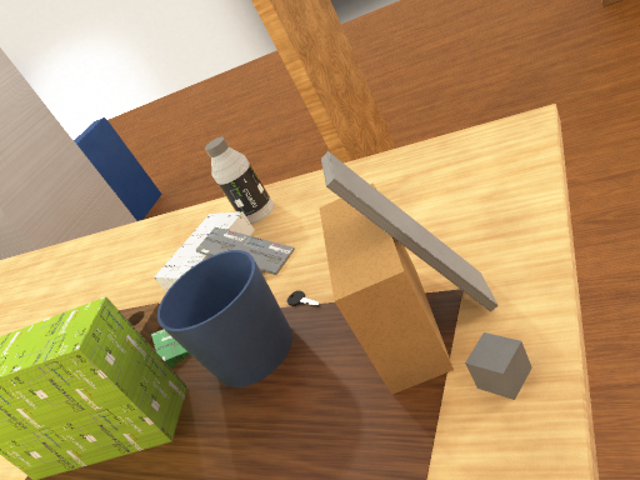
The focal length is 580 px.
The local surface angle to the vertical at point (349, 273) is 90°.
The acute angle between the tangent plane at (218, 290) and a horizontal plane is 85°.
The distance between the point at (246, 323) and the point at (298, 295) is 0.12 meters.
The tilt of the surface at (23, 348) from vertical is 90°.
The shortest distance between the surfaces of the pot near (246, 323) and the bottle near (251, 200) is 0.21 meters.
